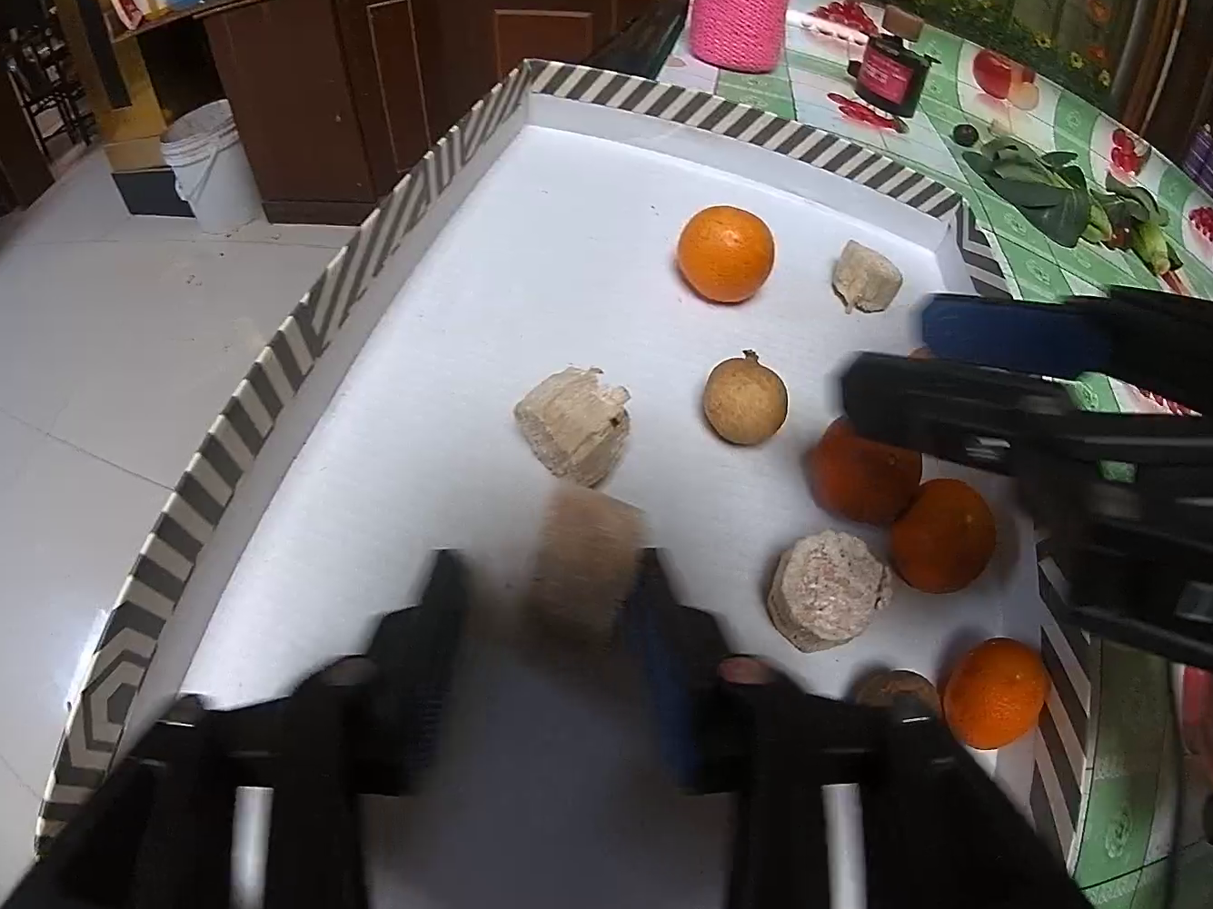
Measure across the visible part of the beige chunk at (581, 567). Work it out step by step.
Actual size ≈ 3.0 cm
Edges: (561, 629), (606, 494)
Apparent size = sqrt((606 - 561)^2 + (629 - 494)^2) = 142 px
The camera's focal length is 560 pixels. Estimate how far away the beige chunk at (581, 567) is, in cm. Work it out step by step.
Depth = focal length * actual size / apparent size = 560 * 3.0 / 142 = 11.8 cm
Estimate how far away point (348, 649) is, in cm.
11.6
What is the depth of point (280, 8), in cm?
92.0
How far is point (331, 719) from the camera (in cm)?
6.5
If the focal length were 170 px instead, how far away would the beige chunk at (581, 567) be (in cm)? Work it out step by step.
Depth = focal length * actual size / apparent size = 170 * 3.0 / 142 = 3.6 cm
